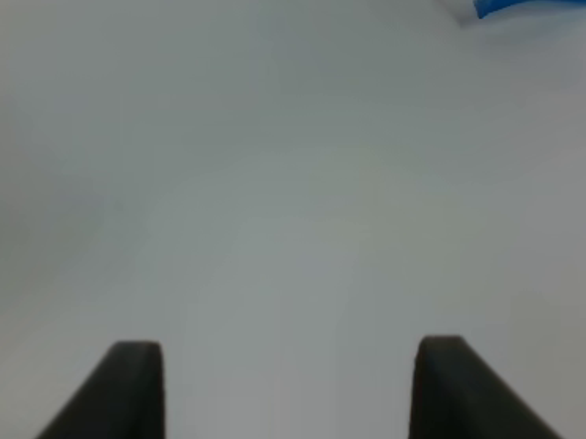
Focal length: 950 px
### Distance of the spot at (303, 14) relative to the spot at (552, 33)?
A. 5.3 inches B. 19.3 inches C. 10.1 inches D. 2.8 inches
A. 5.3 inches

### The spot at (544, 383) is how far from the camera?
A. 25.1 inches B. 16.4 inches
B. 16.4 inches

### Distance to the spot at (552, 33) exceeds distance to the spot at (233, 310) by how much?
A. 33.7 inches B. 7.2 inches C. 15.6 inches D. 3.4 inches
D. 3.4 inches

### Give me the depth of the spot at (303, 14).
A. 40.8 inches B. 81.7 inches C. 20.3 inches
C. 20.3 inches

### Depth of the spot at (441, 65) from the viewer?
A. 19.9 inches B. 92.8 inches C. 43.0 inches D. 200.5 inches
A. 19.9 inches

### Report the depth value at the spot at (352, 70).
A. 19.7 inches B. 9.6 inches
A. 19.7 inches

### How far back from the lens is the spot at (440, 177)?
A. 18.5 inches B. 10.2 inches
A. 18.5 inches

